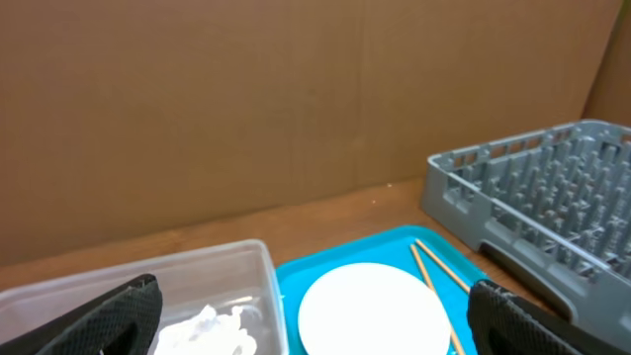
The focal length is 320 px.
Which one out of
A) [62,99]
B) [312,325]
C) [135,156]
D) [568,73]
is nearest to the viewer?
[312,325]

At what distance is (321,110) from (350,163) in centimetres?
13.8

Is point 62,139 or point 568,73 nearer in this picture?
point 62,139

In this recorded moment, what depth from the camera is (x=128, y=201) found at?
566mm

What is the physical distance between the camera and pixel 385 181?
28.93 inches

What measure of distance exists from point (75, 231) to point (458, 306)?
63.6cm

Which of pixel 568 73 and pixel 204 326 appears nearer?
pixel 204 326

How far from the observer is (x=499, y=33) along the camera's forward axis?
2.181 feet

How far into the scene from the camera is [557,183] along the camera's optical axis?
2.010 ft

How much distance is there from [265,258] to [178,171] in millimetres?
281

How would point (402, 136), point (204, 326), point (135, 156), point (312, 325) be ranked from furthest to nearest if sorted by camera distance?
point (402, 136) → point (135, 156) → point (312, 325) → point (204, 326)

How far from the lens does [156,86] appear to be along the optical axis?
50.1 cm

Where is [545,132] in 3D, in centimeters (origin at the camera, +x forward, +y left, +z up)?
(70.9, -51.4, 10.1)

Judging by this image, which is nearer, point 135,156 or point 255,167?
point 135,156

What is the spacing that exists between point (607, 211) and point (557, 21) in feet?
1.429

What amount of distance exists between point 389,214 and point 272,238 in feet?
0.766

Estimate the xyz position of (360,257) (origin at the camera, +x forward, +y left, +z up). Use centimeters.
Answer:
(52.7, -7.4, -13.2)

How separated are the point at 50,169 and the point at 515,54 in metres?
0.921

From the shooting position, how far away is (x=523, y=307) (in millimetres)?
74

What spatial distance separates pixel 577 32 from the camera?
28.82 inches

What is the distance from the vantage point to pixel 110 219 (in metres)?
0.570

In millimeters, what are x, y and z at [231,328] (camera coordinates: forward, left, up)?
(371, 97, -176)

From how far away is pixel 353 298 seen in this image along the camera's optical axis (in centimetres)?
45.1
